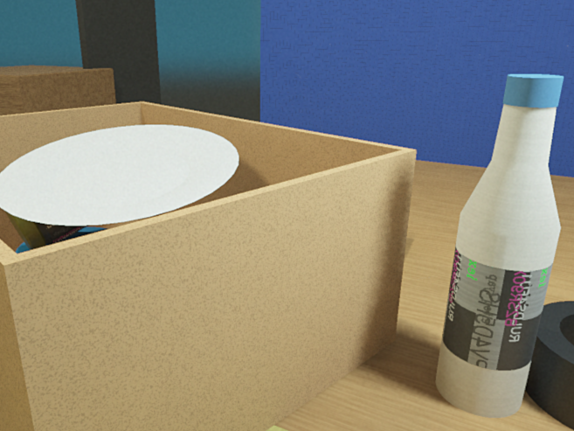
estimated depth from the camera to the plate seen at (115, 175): 44.2 centimetres.
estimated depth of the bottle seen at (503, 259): 32.6 centimetres.
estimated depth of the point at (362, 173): 34.5 centimetres.
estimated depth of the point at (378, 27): 104.9 centimetres.
